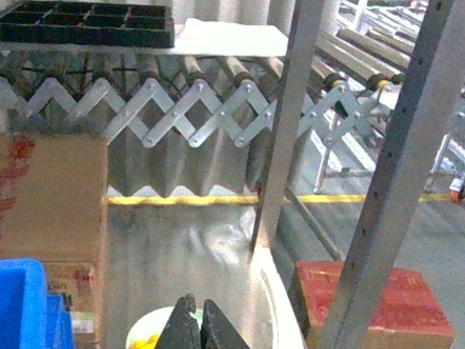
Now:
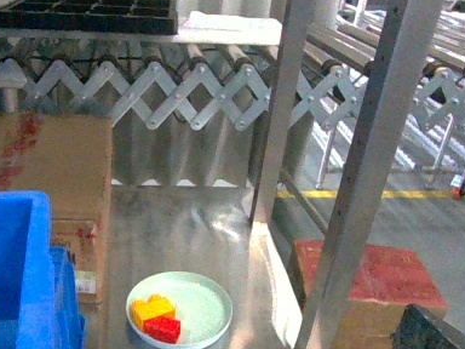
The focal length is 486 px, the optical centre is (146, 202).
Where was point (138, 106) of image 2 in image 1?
[134, 123]
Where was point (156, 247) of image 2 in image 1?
[154, 276]
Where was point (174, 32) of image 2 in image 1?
[171, 44]
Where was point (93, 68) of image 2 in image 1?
[87, 82]
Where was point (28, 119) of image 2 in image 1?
[19, 141]
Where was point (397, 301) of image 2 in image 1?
[404, 328]
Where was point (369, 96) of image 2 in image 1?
[390, 148]
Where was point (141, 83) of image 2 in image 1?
[137, 100]
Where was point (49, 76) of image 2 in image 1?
[40, 95]
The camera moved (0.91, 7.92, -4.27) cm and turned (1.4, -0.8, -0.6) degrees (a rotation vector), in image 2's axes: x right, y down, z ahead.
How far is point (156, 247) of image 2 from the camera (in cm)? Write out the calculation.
Match in image 1: (154, 276)
Lens distortion: small
With the camera's turn undone = (154, 276) rotated by (-1.4, 0.8, 0.6) degrees = (160, 288)
Disparity in y = 288 - 247 = 41 px
Pixels from centre = 288 - 202 = 86 px
Depth = (focal length * move down - pixels from centre * move ahead) / disparity = (486 * 7.92 - 86 * (-4.27)) / 41 = (3849.12 - (-367.22)) / 41 = 4216.34 / 41 = 102.8 cm
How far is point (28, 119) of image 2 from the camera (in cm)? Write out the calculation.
Match in image 1: (19, 141)
Lens distortion: small
With the camera's turn undone = (19, 141) rotated by (-1.4, 0.8, 0.6) degrees = (27, 152)
Disparity in y = 152 - 119 = 33 px
Pixels from centre = 152 - 202 = -50 px
Depth = (focal length * move down - pixels from centre * move ahead) / disparity = (486 * 7.92 - (-50) * (-4.27)) / 33 = (3849.12 - 213.5) / 33 = 3635.62 / 33 = 110.2 cm
